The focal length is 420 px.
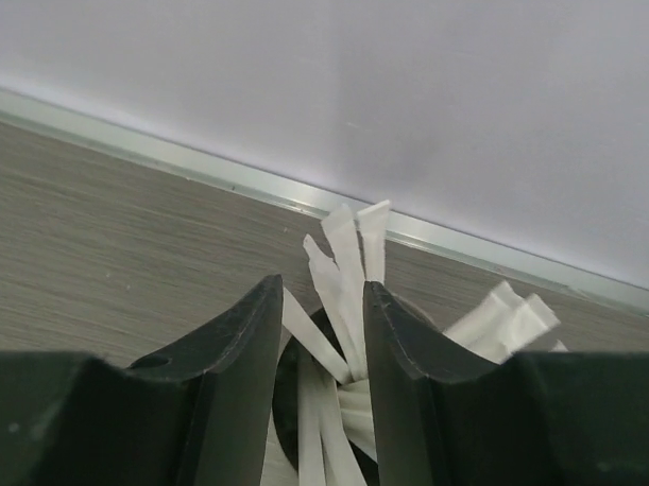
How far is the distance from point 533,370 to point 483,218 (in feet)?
1.270

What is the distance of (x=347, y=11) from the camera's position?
0.222 metres

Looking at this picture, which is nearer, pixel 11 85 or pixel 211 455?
pixel 211 455

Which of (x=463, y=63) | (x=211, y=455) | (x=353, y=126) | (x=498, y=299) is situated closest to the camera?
(x=211, y=455)

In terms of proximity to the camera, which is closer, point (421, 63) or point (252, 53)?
point (421, 63)

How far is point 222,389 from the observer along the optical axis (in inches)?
2.63

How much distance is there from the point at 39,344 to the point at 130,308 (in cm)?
7.4

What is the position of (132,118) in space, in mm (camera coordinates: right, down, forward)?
(-187, -121, 403)

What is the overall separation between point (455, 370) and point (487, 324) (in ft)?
0.439

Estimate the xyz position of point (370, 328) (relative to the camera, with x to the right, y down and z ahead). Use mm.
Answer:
(13, 25, 121)

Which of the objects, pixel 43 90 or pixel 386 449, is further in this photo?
pixel 43 90

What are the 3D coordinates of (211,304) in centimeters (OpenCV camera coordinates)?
(-9.8, 5.3, 36.5)

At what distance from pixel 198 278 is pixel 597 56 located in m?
0.324

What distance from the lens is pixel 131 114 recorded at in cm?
39.7

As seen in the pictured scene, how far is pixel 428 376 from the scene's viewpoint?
0.063m

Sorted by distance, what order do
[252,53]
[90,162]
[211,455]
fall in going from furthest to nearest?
1. [90,162]
2. [252,53]
3. [211,455]

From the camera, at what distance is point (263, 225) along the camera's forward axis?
1.281 ft

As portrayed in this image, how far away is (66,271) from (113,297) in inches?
1.86

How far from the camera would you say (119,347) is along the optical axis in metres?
0.346

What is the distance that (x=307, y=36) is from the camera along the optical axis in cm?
24.7

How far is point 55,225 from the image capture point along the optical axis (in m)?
0.368

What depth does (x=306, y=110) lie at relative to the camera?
31.6cm

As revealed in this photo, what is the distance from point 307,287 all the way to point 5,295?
0.253 m
